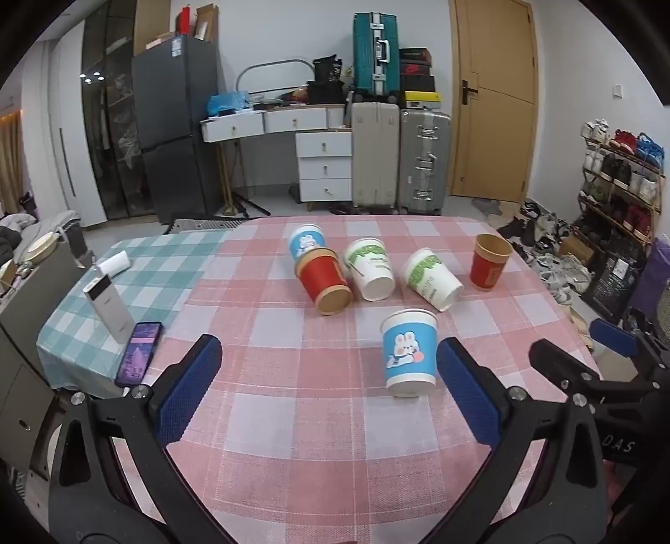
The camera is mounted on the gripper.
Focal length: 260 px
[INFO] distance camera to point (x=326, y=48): 4.8 feet
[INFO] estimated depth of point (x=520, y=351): 0.9 feet
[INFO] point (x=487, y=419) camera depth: 0.2 feet
